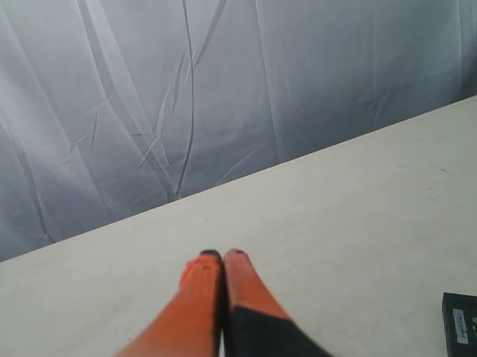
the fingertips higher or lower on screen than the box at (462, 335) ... higher
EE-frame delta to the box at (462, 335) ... 23.4 cm to the right, 21.2 cm down, 20.6 cm forward
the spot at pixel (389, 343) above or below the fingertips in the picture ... below
